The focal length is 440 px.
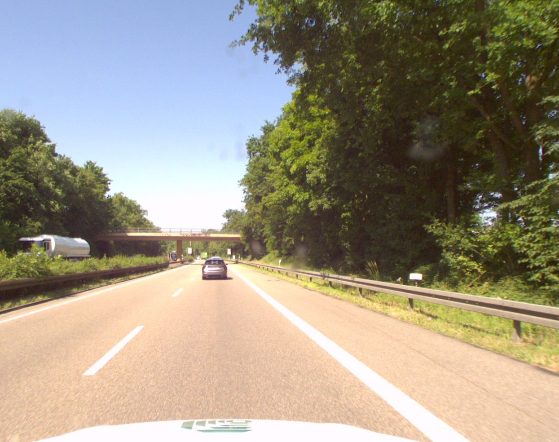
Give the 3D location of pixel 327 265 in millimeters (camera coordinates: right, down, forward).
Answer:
(3334, 3345, 33437)

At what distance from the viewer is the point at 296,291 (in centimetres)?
1922

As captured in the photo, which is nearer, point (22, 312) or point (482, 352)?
point (482, 352)

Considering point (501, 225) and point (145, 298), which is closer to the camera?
point (501, 225)

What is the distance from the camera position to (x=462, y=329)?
29.4 ft

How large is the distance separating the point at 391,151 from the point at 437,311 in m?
12.7

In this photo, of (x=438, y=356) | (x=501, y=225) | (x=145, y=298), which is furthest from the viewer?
(x=145, y=298)

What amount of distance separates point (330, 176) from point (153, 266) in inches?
1082

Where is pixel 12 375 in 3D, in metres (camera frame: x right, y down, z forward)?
(-3.50, 2.00, 5.10)

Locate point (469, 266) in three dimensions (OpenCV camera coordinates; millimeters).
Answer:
(5469, 1368, 13942)

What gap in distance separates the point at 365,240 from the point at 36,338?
785 inches

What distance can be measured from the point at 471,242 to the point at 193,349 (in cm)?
1056

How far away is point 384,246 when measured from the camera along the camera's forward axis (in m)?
22.5

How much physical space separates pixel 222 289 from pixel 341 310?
368 inches

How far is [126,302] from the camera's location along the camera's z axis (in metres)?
14.4

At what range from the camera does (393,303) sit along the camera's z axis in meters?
14.3

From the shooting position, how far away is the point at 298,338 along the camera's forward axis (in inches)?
320

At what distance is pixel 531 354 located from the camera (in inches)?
276

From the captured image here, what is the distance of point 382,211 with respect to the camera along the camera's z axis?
23.9 meters

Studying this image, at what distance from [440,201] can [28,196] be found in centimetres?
4899

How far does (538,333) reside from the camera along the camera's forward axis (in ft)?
29.0

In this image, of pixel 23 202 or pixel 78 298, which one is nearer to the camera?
pixel 78 298

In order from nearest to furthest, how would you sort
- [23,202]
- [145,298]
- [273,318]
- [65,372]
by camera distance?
[65,372]
[273,318]
[145,298]
[23,202]
